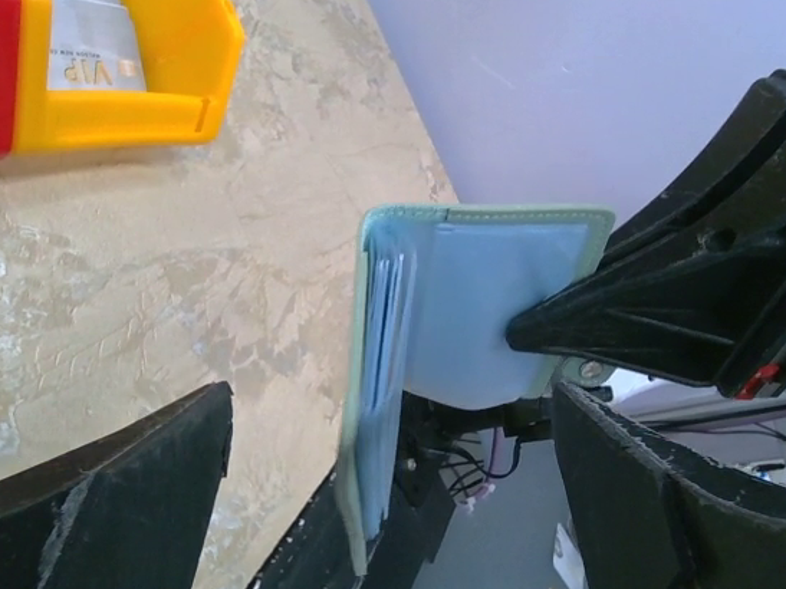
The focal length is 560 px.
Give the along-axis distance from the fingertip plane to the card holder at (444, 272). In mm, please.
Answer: roughly 53 millimeters
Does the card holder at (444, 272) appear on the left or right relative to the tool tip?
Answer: right
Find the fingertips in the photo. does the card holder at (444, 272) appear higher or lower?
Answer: higher
